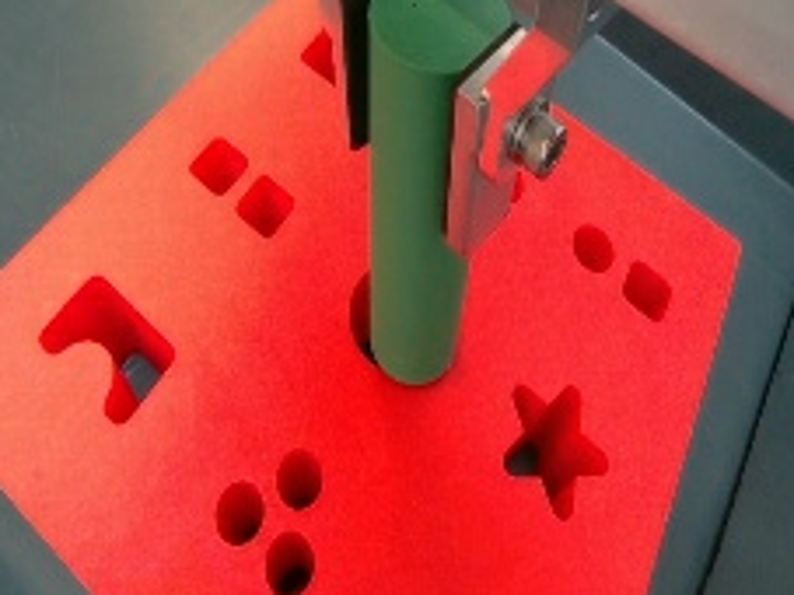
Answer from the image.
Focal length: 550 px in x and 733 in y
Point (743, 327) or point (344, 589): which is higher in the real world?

point (344, 589)

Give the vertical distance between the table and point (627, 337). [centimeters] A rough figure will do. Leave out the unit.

5

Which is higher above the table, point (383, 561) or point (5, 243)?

point (383, 561)

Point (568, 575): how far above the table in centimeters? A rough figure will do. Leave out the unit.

5

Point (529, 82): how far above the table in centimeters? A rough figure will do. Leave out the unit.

16

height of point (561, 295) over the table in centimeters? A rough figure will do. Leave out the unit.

5

